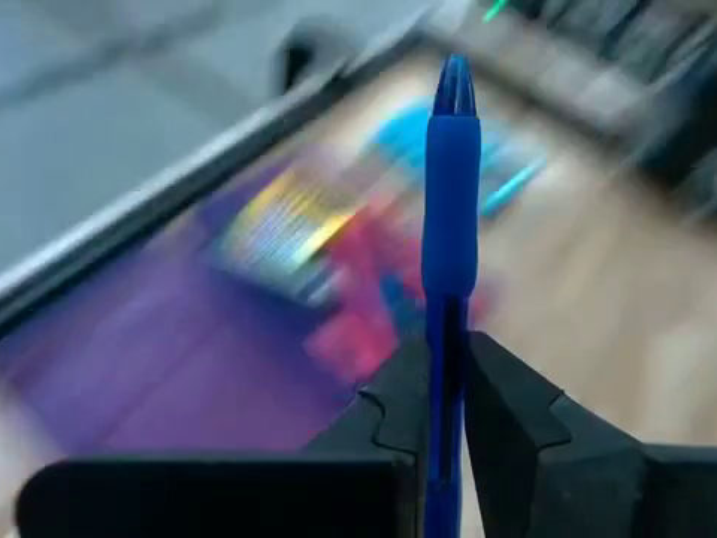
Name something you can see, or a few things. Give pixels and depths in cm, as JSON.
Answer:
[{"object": "blue pencil", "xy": [453, 181], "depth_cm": 9.1}]

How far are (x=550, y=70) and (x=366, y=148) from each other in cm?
33.2

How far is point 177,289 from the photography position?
14.73 inches

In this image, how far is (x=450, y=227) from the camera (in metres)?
0.09

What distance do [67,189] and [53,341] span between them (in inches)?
55.23

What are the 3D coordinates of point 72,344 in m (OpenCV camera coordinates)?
(-0.189, 0.050, 0.339)

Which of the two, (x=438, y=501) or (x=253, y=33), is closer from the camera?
(x=438, y=501)

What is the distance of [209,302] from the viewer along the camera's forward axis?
0.37 metres

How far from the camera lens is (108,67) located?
6.263 feet

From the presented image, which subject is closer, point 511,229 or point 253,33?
point 511,229

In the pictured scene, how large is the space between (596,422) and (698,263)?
0.55 metres

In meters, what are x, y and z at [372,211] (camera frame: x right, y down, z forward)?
(0.014, -0.053, 0.443)

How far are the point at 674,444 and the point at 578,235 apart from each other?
8.54 inches

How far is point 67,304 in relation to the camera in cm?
35.5

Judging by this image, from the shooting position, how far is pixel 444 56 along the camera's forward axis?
637 mm

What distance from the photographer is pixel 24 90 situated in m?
1.76

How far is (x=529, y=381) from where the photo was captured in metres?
0.08

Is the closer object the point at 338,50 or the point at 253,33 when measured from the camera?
the point at 338,50
